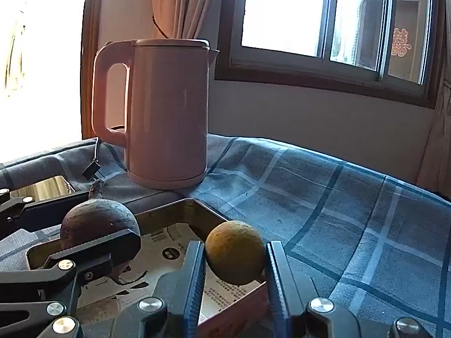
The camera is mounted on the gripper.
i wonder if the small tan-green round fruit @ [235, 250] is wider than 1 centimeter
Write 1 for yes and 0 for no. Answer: 1
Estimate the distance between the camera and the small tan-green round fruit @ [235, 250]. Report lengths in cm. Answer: It's roughly 10.8 centimeters from the lens.
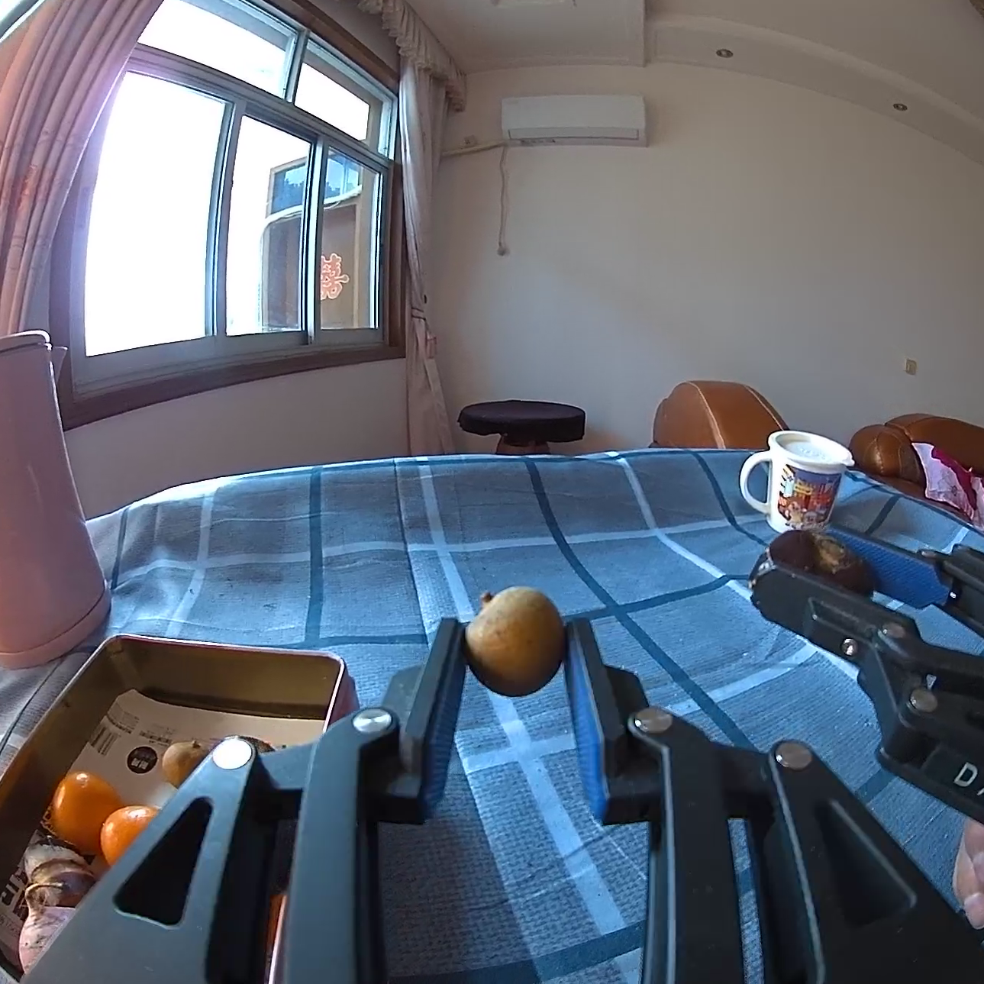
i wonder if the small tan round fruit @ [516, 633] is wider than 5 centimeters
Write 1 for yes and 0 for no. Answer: 0
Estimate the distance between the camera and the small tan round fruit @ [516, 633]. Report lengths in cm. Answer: It's roughly 10.7 centimeters from the lens.
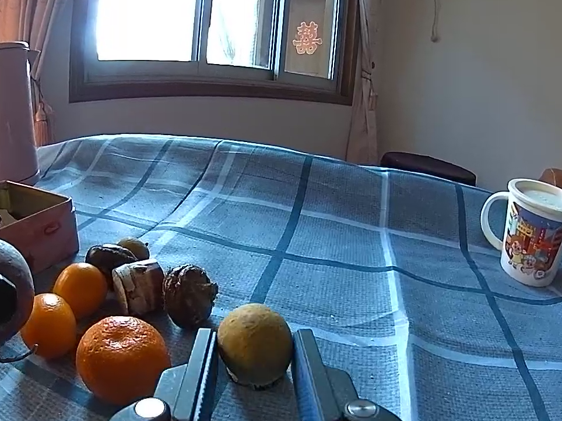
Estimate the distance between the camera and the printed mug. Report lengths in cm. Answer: It's roughly 26.4 centimeters from the lens.
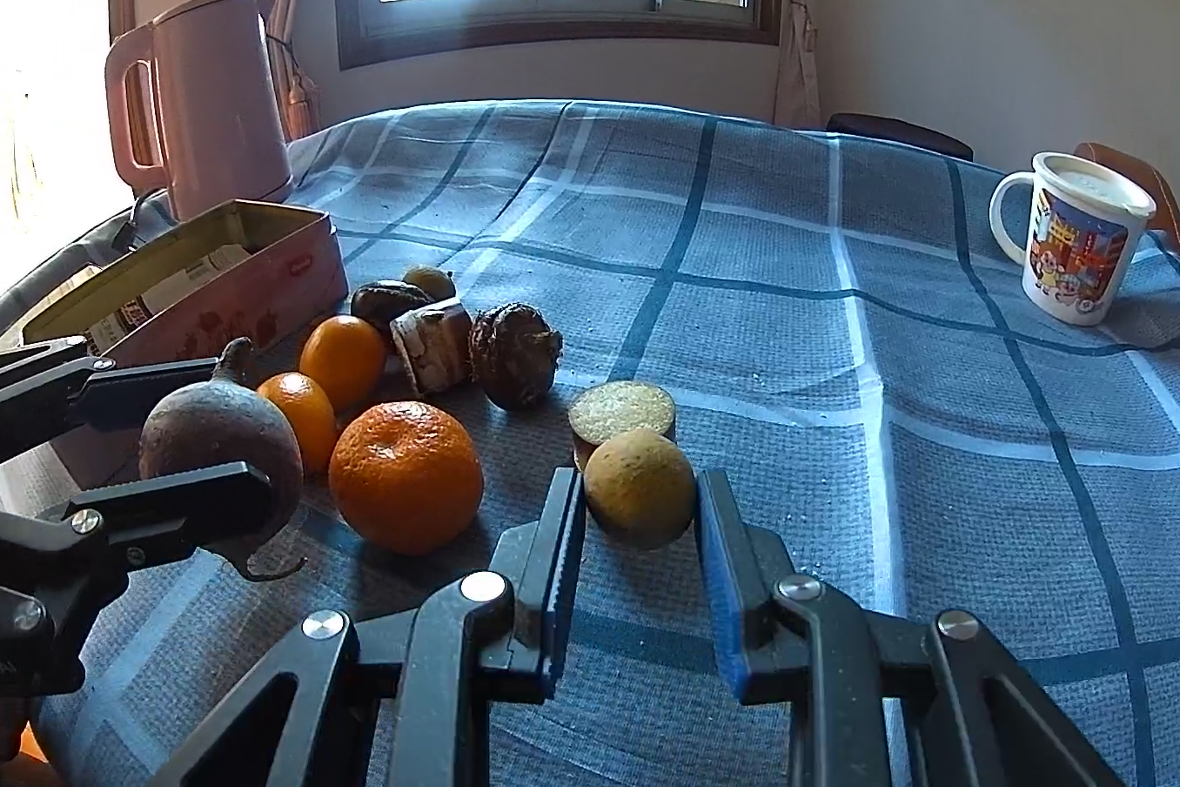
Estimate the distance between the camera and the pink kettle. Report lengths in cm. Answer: It's roughly 35.2 centimeters from the lens.
